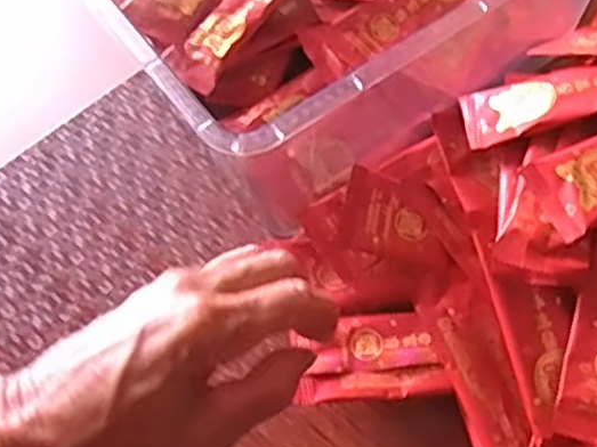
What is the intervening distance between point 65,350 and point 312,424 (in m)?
0.161

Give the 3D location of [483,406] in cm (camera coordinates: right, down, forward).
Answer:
(9.6, 9.4, 40.2)

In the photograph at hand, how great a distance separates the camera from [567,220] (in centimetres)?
38.6

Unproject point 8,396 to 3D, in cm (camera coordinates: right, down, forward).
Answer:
(-10.2, 6.1, 30.7)

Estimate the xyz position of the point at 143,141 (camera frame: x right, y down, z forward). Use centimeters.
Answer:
(-9.8, -5.4, 52.7)

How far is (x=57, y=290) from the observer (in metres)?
0.484

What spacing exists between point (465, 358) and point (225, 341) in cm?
15.8

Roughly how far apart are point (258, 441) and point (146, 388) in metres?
0.154

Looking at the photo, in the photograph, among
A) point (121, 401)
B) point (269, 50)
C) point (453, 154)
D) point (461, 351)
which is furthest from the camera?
point (269, 50)

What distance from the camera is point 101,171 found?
1.704 feet

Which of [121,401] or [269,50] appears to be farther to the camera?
[269,50]

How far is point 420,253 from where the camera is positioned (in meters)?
0.433

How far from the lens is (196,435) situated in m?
0.304

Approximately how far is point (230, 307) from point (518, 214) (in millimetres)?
174

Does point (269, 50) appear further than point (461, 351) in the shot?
Yes

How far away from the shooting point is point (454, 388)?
0.408m

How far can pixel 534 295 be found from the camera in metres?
0.407

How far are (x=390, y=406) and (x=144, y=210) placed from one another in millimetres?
195

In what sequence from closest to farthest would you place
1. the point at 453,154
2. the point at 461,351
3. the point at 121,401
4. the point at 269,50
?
the point at 121,401, the point at 461,351, the point at 453,154, the point at 269,50

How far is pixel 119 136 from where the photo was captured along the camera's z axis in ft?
1.748

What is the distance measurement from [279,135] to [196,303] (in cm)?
8.8

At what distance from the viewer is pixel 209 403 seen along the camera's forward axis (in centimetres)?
30.4

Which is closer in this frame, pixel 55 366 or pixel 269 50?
pixel 55 366
